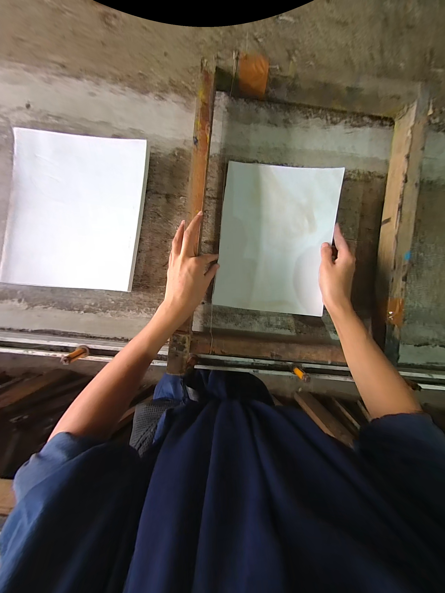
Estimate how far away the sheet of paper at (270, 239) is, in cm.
35.1
